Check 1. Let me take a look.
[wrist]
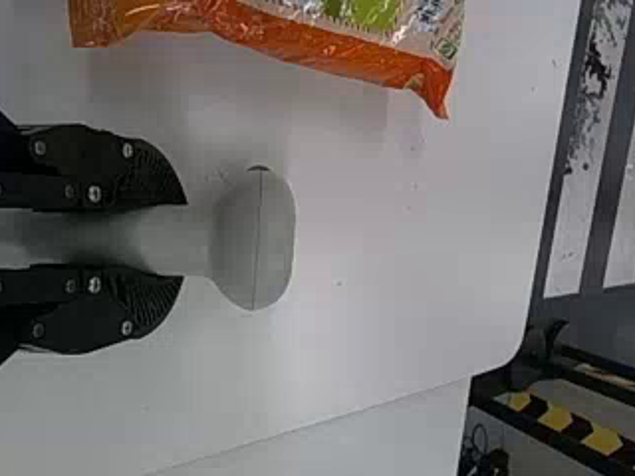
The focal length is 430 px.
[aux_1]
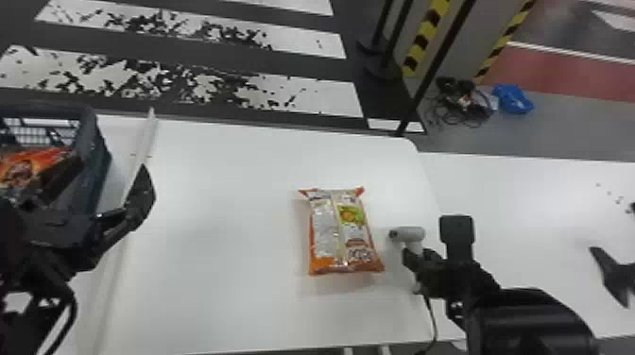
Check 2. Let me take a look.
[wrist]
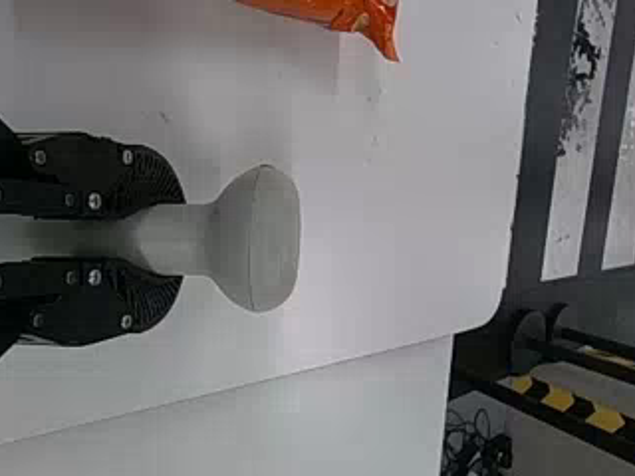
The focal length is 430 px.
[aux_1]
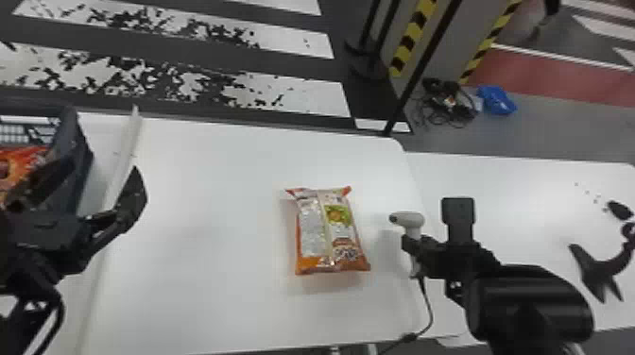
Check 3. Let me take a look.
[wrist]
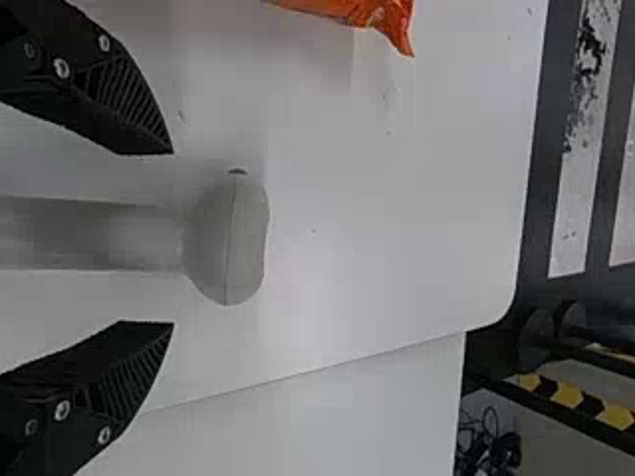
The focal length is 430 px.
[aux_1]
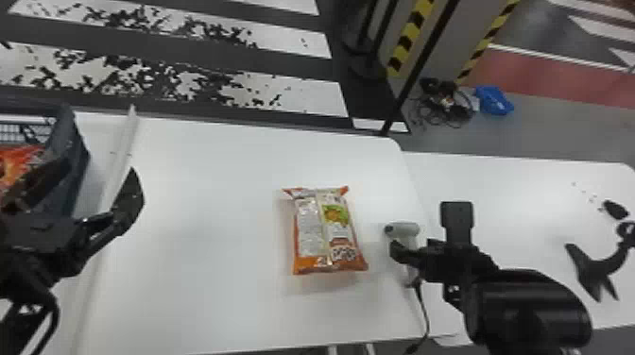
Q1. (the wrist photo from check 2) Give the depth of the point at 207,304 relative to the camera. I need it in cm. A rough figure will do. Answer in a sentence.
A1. In camera coordinates, the point at 207,304 has a depth of 27 cm.

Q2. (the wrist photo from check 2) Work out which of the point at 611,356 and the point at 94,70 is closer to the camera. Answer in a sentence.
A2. Of the point at 611,356 and the point at 94,70, the camera is closer to the point at 94,70.

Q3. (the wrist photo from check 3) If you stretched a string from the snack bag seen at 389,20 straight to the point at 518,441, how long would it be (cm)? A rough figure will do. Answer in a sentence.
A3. Measured in 3D, the distance from the snack bag seen at 389,20 to the point at 518,441 is 231 cm.

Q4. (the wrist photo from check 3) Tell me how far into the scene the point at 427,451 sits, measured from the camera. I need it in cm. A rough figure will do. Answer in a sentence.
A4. Seen from the camera, the point at 427,451 lies at a depth of 49 cm.

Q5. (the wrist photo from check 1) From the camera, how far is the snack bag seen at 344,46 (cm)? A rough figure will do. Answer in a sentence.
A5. As far as I can tell, the snack bag seen at 344,46 is 22 cm from the camera.

